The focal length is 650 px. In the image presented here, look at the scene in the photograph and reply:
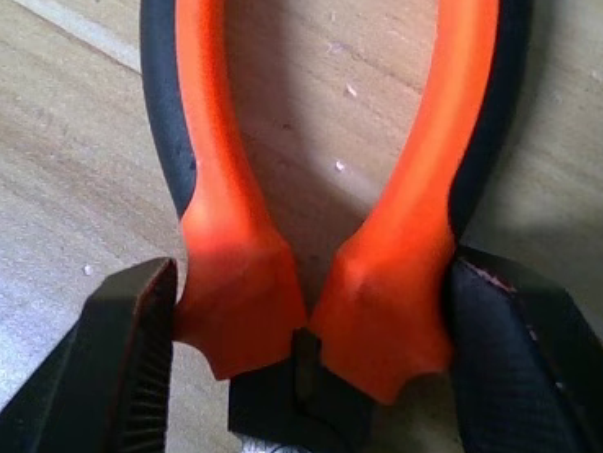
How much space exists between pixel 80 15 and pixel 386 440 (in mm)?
90

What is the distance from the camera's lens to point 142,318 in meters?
0.08

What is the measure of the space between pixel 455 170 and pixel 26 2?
0.266ft

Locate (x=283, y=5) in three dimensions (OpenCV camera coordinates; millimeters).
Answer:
(-3, -39, 113)

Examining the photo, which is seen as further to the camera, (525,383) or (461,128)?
(461,128)

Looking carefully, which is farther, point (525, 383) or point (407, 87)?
point (407, 87)

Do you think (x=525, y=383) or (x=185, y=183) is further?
(x=185, y=183)

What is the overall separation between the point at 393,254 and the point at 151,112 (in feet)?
0.14

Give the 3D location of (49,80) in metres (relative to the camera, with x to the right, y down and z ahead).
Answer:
(-0.045, -0.026, 0.112)

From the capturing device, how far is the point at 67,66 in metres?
0.11

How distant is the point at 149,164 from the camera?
11.1cm

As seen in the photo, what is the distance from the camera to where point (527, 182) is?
108 mm

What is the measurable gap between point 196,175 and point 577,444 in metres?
0.06

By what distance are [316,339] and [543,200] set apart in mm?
43

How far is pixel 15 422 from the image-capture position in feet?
0.21

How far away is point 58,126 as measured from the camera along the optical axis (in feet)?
0.37

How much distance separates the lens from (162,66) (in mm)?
97

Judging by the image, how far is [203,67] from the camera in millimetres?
97

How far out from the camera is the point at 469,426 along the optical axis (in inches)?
3.60

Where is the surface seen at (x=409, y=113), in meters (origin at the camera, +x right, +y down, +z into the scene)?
(0.018, -0.019, 0.110)
